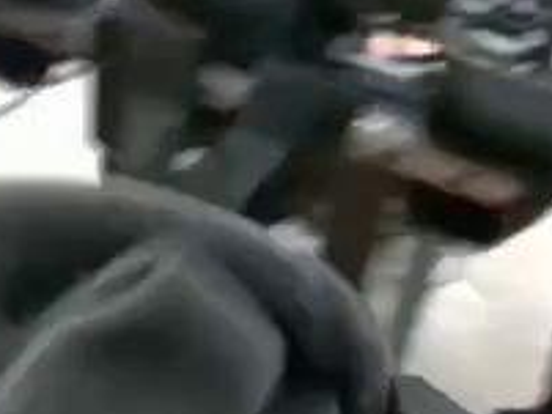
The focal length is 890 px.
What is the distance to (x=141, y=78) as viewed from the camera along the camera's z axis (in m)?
0.231

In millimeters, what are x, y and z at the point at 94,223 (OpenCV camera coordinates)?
(-21, 2, 103)

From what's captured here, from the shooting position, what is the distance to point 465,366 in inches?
104.60

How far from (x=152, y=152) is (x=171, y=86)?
1.8cm

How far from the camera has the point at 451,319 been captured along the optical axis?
2901 millimetres

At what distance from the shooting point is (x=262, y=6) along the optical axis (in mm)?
243

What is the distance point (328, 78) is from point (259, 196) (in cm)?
4.1

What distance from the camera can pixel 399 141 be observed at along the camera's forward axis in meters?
0.246

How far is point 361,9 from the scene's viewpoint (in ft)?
0.837

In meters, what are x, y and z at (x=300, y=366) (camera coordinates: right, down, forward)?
(0.003, 0.017, 0.097)

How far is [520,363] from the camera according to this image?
2729 mm

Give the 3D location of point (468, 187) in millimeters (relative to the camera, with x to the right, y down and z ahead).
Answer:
(52, -5, 245)

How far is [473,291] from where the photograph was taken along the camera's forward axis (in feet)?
10.187

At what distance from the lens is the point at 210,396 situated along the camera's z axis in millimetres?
88

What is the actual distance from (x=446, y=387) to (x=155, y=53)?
7.970 ft
